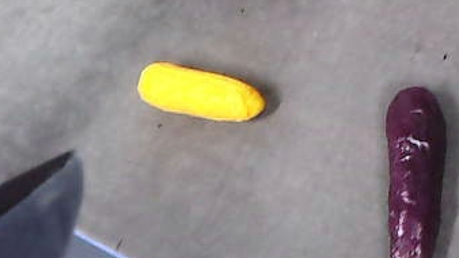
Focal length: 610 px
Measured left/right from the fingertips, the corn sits 8.9 cm to the left.
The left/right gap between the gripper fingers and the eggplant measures 8.0 cm to the right.
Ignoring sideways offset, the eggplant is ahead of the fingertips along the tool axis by 25.3 cm.
